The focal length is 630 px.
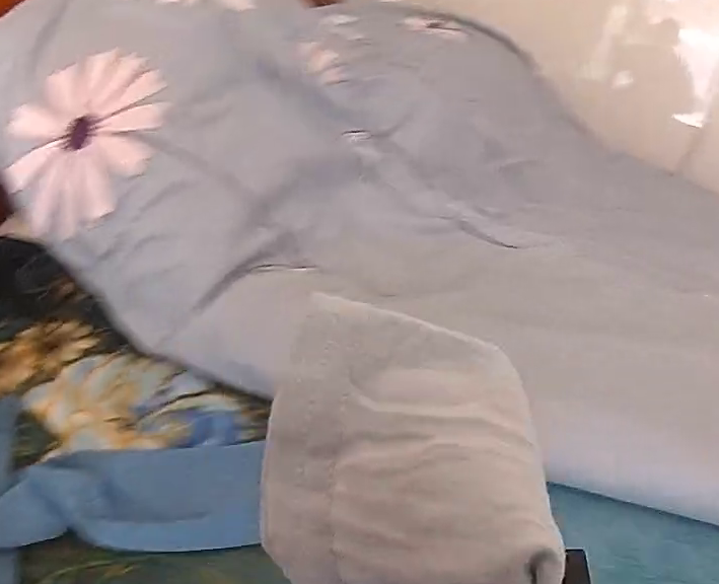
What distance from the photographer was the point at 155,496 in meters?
0.395

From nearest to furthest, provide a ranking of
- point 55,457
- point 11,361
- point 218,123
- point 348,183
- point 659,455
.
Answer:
point 55,457
point 659,455
point 11,361
point 218,123
point 348,183

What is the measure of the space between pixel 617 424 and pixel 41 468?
43.0cm

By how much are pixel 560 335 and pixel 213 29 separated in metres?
0.465

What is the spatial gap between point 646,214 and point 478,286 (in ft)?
1.779

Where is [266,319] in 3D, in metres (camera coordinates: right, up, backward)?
(-0.077, -0.021, -0.511)

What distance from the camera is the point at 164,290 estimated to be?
51.4cm

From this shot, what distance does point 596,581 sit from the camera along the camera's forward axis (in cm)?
37.8

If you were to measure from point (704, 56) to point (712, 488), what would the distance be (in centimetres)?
136.6

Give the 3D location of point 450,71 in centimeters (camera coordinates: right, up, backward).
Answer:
(13.1, 36.4, -97.3)

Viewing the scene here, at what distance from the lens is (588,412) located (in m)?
0.461

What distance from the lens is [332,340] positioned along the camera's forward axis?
0.128 metres

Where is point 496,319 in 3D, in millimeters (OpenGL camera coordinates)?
(124, -25, -554)

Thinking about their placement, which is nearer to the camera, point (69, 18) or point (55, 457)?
point (55, 457)

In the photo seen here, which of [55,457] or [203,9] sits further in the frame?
[203,9]

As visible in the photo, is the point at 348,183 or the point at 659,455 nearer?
the point at 659,455

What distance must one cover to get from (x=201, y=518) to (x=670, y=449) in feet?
1.177

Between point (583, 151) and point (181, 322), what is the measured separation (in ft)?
3.171

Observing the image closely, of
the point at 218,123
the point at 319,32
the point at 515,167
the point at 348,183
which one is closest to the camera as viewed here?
the point at 218,123

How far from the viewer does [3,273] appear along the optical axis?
0.618m

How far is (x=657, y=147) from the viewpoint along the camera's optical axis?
4.931ft

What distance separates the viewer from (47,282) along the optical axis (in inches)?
24.18

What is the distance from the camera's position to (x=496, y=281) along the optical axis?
24.41 inches
